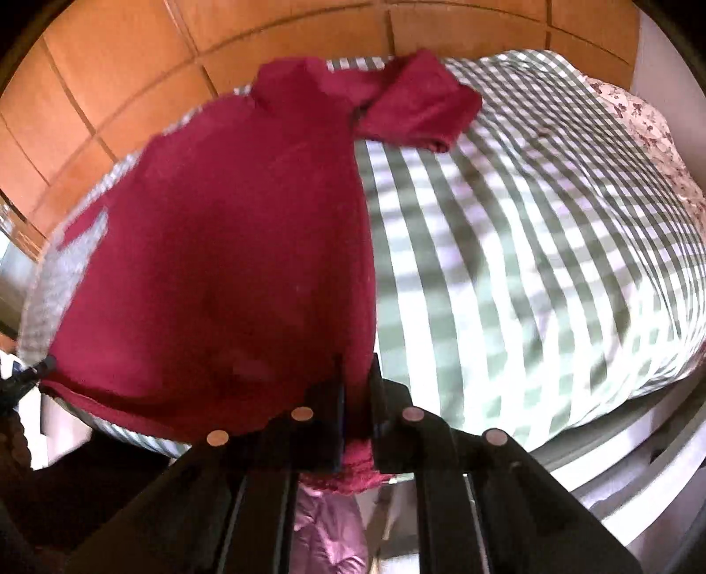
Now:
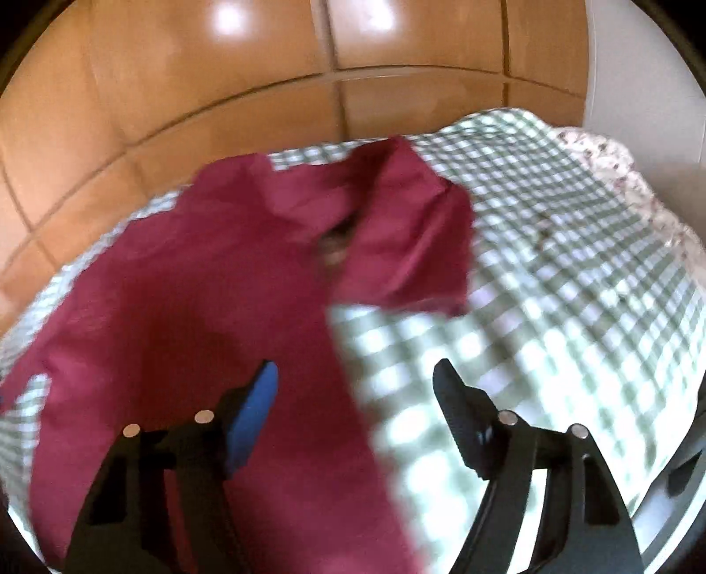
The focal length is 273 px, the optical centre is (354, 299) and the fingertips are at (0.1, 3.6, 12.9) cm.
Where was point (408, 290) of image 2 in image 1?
[409, 133]
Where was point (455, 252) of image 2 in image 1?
[451, 118]
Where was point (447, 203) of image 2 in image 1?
[457, 96]
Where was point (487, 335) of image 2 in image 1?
[465, 167]
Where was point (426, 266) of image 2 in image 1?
[427, 124]
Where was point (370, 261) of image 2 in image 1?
[385, 114]
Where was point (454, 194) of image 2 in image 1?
[465, 91]
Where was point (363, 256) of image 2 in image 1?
[381, 111]
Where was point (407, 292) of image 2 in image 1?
[409, 134]
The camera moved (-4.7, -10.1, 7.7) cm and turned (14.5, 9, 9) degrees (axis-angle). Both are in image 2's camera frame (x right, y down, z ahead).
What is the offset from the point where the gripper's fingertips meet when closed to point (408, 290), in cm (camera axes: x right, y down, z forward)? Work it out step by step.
In image 1: (409, 133)
Lens distortion: too large to triangulate
Depth by eye ≈ 20.6 cm
Right of the camera = (x - centre x) × depth / focal length = (408 - 354) × 20.6 / 273 = 4.1 cm
Down from the camera = (y - centre y) × depth / focal length = (290 - 299) × 20.6 / 273 = -0.7 cm
From the fingertips = (right, down, depth) - fingertips = (4.1, -0.7, 20.6) - (0.1, 3.6, 12.9) = (4.0, -4.3, 7.7) cm
Would closing now pinch that exact spot? no
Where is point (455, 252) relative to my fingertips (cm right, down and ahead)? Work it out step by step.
In image 1: (451, 118)
Lens distortion: too large to triangulate
Depth by eye ≈ 20.9 cm
Right of the camera ≈ 8.2 cm
Down from the camera ≈ -3.9 cm
From the fingertips = (right, down, depth) - fingertips = (8.2, -3.9, 20.9) - (0.1, 3.6, 12.9) = (8.1, -7.5, 8.0) cm
Would closing now pinch that exact spot? no
